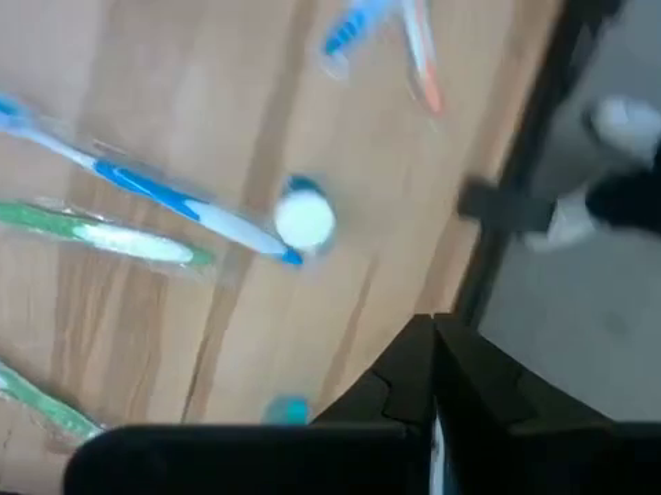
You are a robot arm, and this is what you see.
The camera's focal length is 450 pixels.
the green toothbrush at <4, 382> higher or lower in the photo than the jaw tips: Lower.
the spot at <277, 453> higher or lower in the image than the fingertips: Lower.
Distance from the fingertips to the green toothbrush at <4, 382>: 27 cm.
